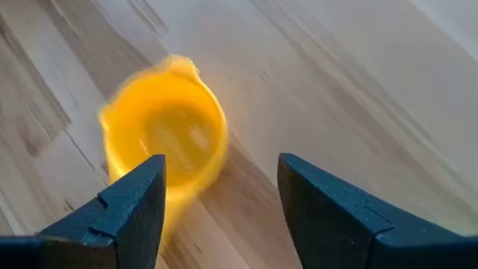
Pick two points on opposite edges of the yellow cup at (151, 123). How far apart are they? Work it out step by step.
True size ≈ 8.0 cm
Edges: (123, 86), (203, 189)
Size in pixels = √((203 − 123)² + (189 − 86)²) = 130 px
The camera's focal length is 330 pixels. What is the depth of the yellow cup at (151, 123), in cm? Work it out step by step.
Distance from the camera = focal length × true size ÷ size in pixels = 330 × 8.0 ÷ 130 = 20.3 cm
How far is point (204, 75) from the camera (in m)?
0.224
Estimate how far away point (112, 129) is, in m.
0.199
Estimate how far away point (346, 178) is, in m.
0.195
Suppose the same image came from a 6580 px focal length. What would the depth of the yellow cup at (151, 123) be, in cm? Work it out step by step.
Distance from the camera = focal length × true size ÷ size in pixels = 6580 × 8.0 ÷ 130 = 404.9 cm
